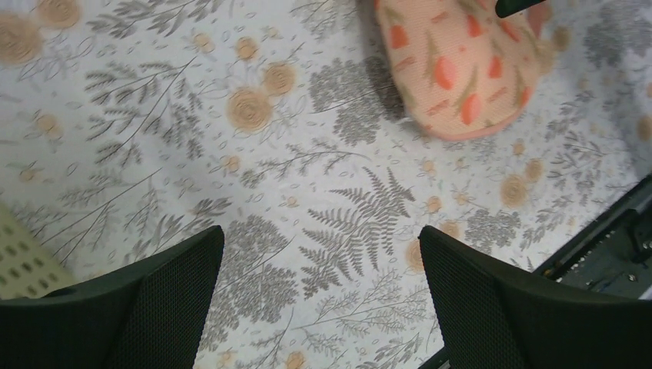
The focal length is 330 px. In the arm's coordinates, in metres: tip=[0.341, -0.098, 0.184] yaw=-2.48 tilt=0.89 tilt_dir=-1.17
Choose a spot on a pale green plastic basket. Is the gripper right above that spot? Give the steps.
Pale green plastic basket: pixel (32, 273)
Spot straight below the gripper: (270, 204)
Error right in the picture ≈ -0.166 m
Error up in the picture ≈ -0.039 m
Picture right, in the arm's axes = (cos(yaw), sin(yaw)) = (cos(-2.48), sin(-2.48)) = (-0.789, -0.614)
Picture up, in the arm's axes = (-sin(yaw), cos(yaw)) = (0.614, -0.789)
Move = error right × picture right + error up × picture up = -0.166 × (-0.789, -0.614) + (-0.039) × (0.614, -0.789) = (0.107, 0.133) m
Goal = tip + move = (0.341, -0.098) + (0.107, 0.133) = (0.448, 0.035) m
Length of the move = √(0.107² + 0.133²) = 0.171 m
Lined up (within 0.02 m)? 0.171 ≥ 0.02, so no
